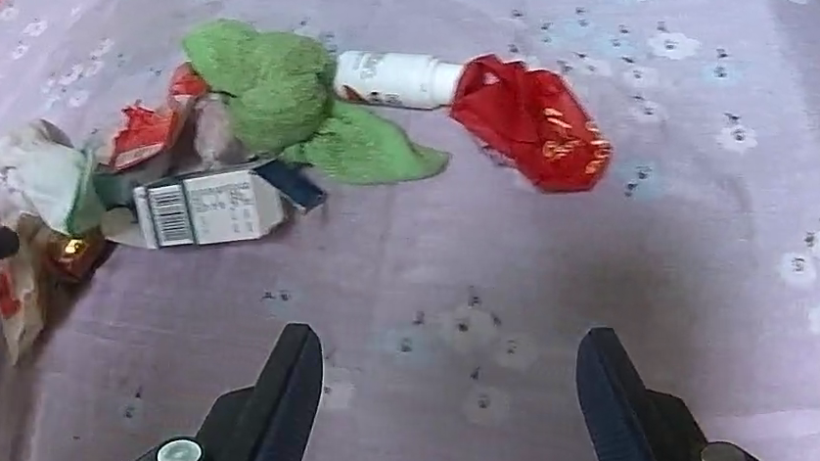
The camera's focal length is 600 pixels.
Please say whether the red wrapper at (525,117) is too wide for gripper fingers that open to 11 cm.
A) Yes
B) No
Answer:
B
With the green cloth at (275,77) as the goal, is the required motion of the red wrapper to the left or to the right in the image?
A) left
B) right
Answer:
A
